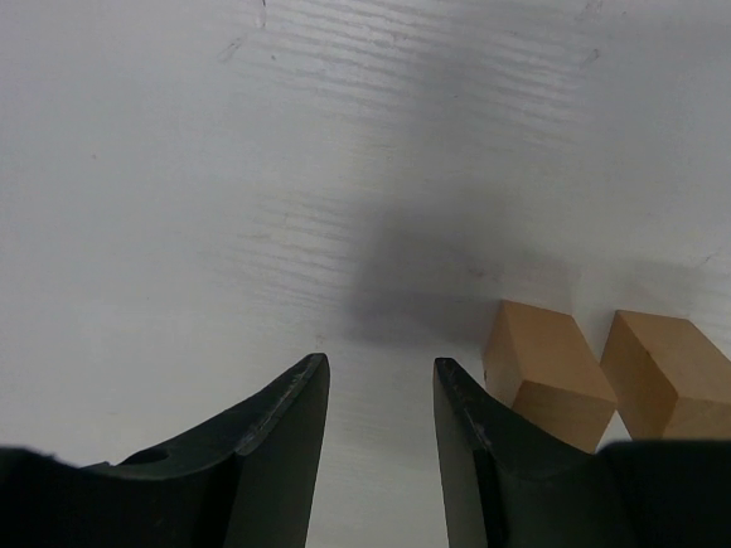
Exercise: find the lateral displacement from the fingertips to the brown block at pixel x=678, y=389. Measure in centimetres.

right 7.4cm

